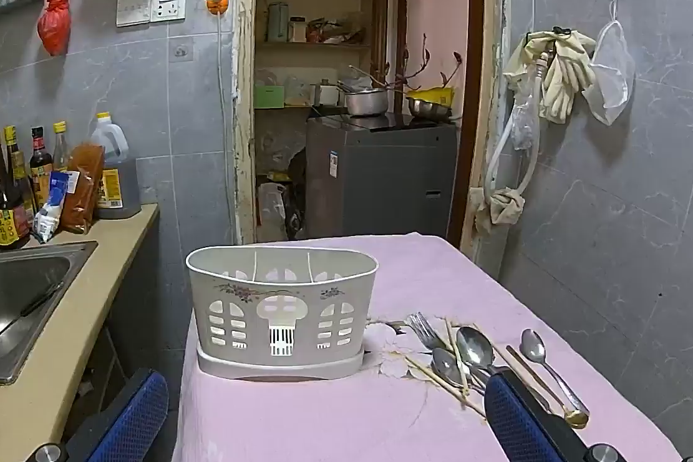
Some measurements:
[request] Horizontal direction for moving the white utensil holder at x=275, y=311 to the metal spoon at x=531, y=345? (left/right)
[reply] Right.
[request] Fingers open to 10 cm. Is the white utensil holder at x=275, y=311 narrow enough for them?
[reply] No.
